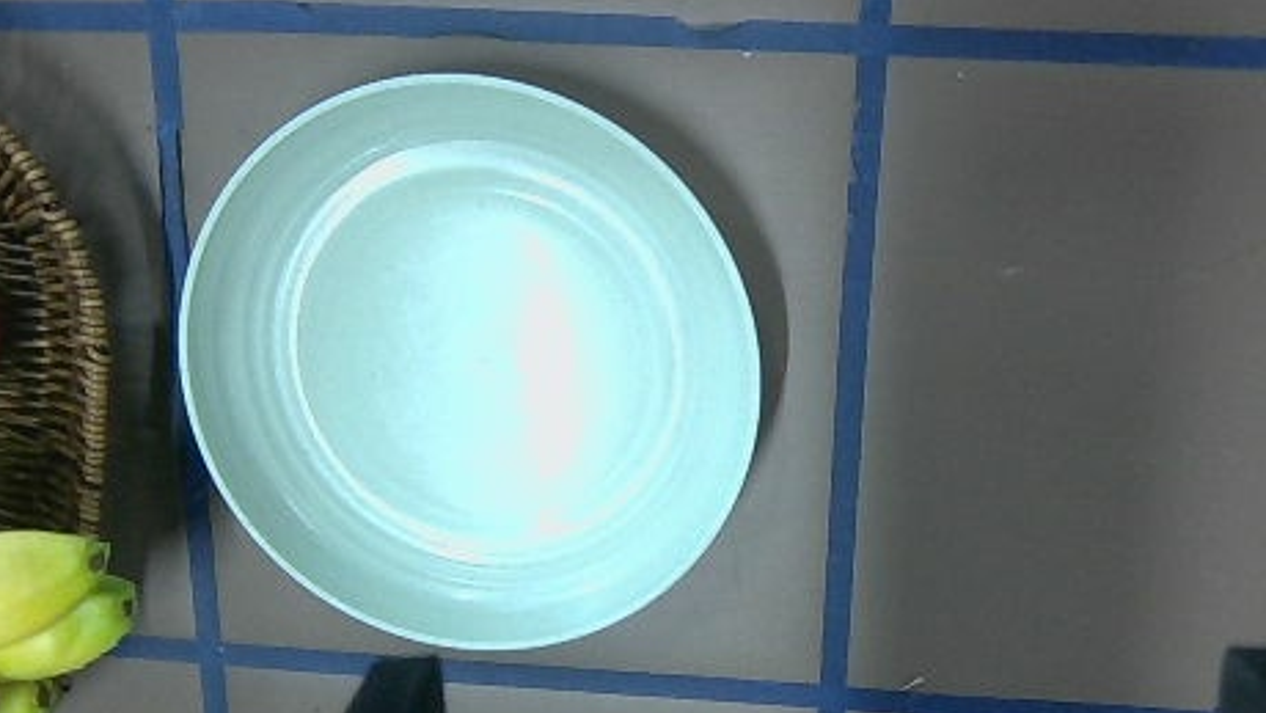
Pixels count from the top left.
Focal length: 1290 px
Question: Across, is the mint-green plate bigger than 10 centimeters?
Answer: yep

